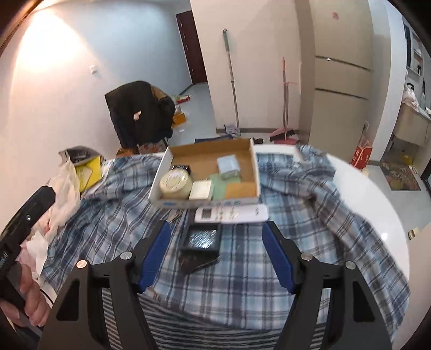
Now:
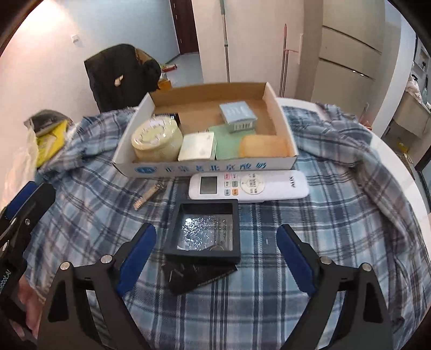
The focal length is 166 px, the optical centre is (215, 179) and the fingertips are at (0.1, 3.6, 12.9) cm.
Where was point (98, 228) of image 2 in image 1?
[138, 238]
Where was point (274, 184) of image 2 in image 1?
[245, 213]
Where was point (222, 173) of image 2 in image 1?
[214, 207]
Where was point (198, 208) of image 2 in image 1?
[199, 226]
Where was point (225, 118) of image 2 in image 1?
[220, 169]
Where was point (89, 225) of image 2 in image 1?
[131, 237]
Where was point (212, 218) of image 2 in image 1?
[207, 233]
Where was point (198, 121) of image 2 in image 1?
[202, 170]
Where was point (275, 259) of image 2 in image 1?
[243, 257]
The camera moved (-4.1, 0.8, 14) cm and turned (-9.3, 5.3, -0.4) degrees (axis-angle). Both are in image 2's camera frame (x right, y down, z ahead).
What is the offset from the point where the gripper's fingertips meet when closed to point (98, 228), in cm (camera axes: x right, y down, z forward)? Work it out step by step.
Same point in image 1: (138, 238)
Lens distortion: too large to triangulate
Depth by eye ≈ 17.8 cm
Right of the camera ≈ -15.8 cm
Down from the camera ≈ 6.6 cm
From the fingertips = (right, down, depth) − fingertips = (-15.8, 6.6, 17.8) − (0.1, 3.6, 12.9) = (-15.9, 3.0, 4.9) cm
Would the fingertips close on that exact spot? no
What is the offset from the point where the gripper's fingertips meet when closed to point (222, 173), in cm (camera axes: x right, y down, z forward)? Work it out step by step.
Same point in image 1: (214, 207)
Lens distortion: small
Corrected for the turn = (214, 207) rotated by (9.3, -5.3, 0.4) degrees = (199, 180)
Shift in x = 199 − 222 = -23 px
Pixels from centre = 199 − 215 = -16 px
Depth = (focal length × move right − pixels from centre × move ahead) / shift = (166 × (-4.1) − (-16) × 14) / (-23) = (-680.6 − (-224)) / (-23) = -456.6 / (-23) = 19.9 cm
Right of the camera = (x − centre x) × depth / focal length = (222 − 215) × 19.9 / 166 = 0.8 cm
Down from the camera = (y − centre y) × depth / focal length = (173 − 179) × 19.9 / 166 = -0.7 cm
From the fingertips = (right, down, depth) − fingertips = (0.8, -0.7, 19.9) − (0.1, 3.6, 12.9) = (0.7, -4.3, 7.0) cm
Would the fingertips close on that exact spot? no
